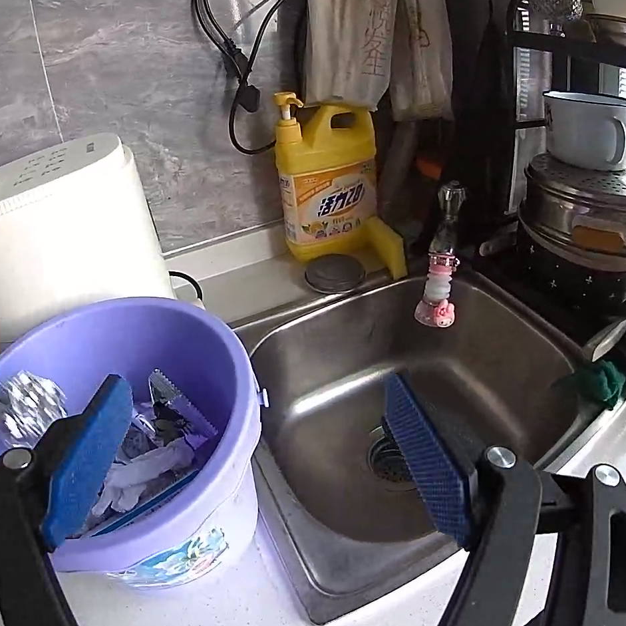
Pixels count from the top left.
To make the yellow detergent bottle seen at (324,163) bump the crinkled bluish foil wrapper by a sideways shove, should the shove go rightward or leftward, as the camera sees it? Leftward.
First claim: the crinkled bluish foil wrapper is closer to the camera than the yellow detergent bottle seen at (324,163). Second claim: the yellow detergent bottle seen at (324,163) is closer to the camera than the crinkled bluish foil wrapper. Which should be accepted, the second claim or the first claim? The first claim.
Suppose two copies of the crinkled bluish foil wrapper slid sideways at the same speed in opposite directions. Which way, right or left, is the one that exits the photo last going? Right.
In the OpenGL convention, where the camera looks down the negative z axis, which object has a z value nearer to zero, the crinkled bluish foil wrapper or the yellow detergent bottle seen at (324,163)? The crinkled bluish foil wrapper.
